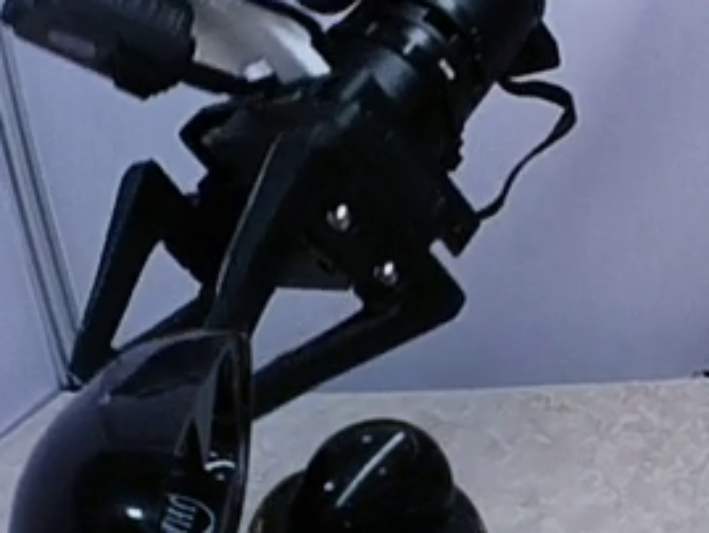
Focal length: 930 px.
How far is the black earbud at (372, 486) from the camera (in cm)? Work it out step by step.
Physical size ≈ 1.5 cm
Edges: (294, 500), (448, 474)
Apparent size = √((448 - 294)² + (500 - 474)²) = 156 px
Distance from the camera = focal length × physical size / apparent size = 930 × 1.5 / 156 = 8.9 cm
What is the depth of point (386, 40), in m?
0.293
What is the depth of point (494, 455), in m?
0.641
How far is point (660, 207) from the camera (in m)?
0.742
